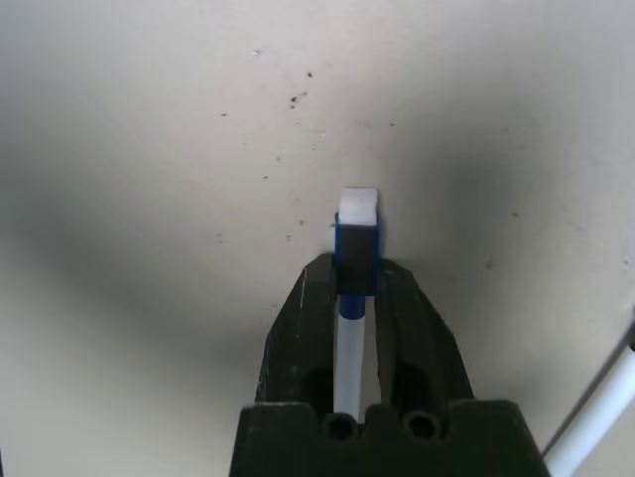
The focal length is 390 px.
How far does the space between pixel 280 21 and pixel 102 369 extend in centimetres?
14.3

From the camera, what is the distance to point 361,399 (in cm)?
14.3

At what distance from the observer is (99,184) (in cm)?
11.8

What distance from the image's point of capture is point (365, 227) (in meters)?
0.111

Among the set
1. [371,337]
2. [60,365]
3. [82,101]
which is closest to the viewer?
[82,101]

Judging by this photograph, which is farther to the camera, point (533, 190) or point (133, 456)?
point (133, 456)

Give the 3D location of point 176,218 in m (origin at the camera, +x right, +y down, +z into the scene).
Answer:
(-0.042, -0.005, 0.120)

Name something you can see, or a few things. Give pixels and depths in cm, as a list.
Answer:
- blue cap (354,248): 11.2 cm

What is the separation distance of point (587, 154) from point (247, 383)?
13.2 centimetres

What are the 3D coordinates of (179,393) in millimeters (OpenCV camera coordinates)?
(-54, 63, 155)

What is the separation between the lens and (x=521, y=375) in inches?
5.17

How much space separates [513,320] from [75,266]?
0.146m

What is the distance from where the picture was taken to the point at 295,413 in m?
0.062

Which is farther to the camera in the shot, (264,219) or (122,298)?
(122,298)

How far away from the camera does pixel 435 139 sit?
10.1cm

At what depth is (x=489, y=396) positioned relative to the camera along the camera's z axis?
0.137 m

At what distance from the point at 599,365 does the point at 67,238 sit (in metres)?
0.179

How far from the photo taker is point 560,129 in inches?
3.79
